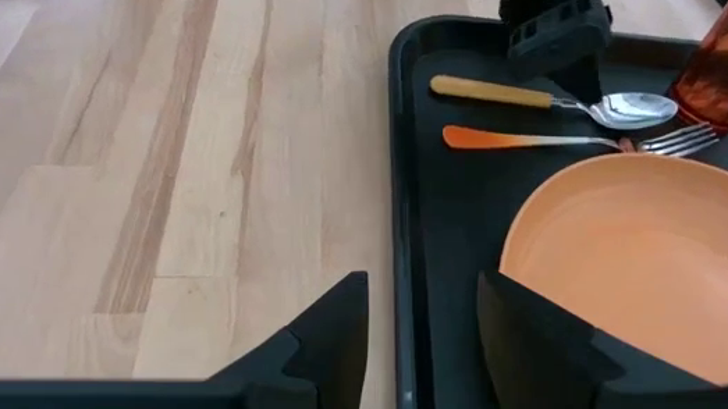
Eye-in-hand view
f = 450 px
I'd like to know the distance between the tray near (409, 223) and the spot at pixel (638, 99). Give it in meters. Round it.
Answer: Straight line: 0.23m.
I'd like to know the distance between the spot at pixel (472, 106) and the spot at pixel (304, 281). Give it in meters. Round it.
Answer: Straight line: 0.20m.
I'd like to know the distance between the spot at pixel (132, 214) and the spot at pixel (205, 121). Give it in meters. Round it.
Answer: Straight line: 0.08m.
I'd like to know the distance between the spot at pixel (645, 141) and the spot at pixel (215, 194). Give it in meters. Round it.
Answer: Straight line: 0.33m.
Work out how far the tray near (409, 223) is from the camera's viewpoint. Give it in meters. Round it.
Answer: Looks like 0.29m.
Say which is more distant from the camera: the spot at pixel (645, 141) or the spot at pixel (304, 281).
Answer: The spot at pixel (645, 141) is farther.
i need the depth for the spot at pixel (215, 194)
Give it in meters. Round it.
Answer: Estimated at 0.29m.
